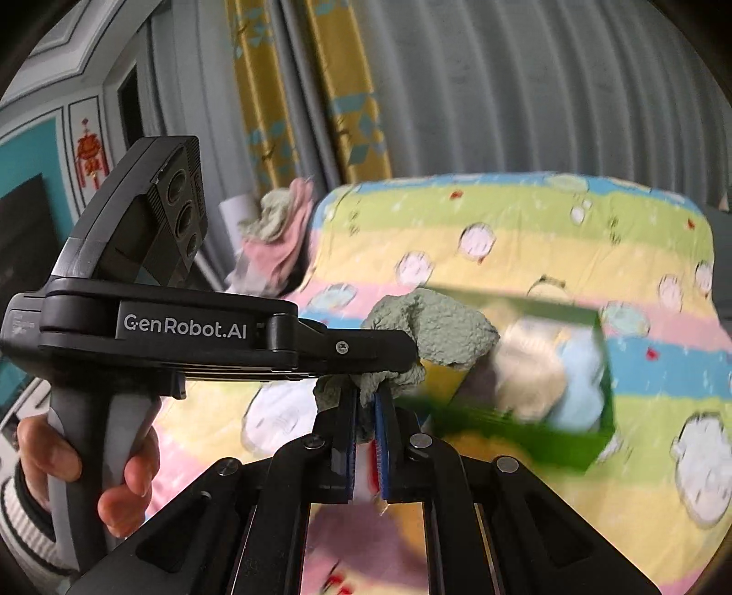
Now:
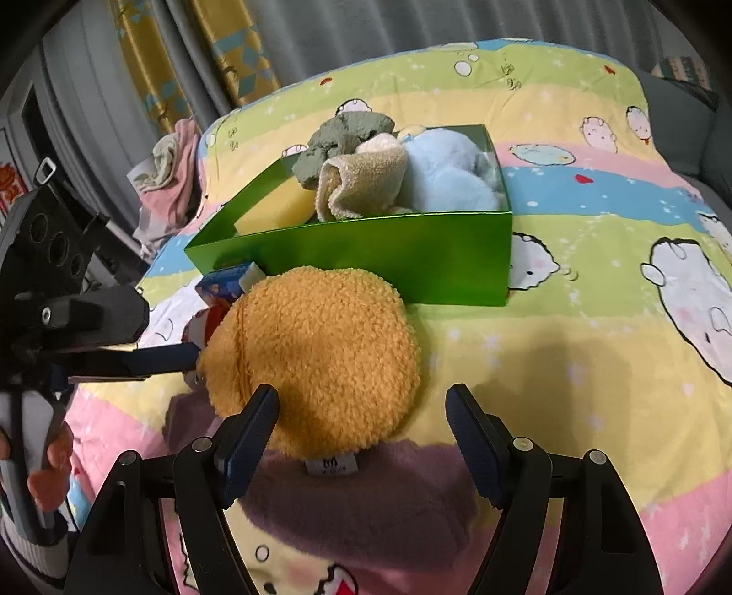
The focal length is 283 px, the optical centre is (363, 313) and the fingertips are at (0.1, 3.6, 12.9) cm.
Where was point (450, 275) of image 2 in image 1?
[563, 454]
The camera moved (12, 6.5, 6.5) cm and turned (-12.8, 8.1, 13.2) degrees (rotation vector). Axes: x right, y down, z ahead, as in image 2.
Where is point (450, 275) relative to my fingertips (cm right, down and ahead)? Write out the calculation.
Match in image 1: (563, 454)
Lens distortion: too large to triangulate
Depth ≈ 16.4 cm
Right of the camera ≈ 5.3 cm
Down from the camera ≈ -2.3 cm
Offset = (right, down, depth) − fingertips = (5.3, -2.3, 16.4) − (0.1, 3.6, 12.9) = (5.2, -5.9, 3.5) cm
If I closed now, would that point be between the fingertips? no
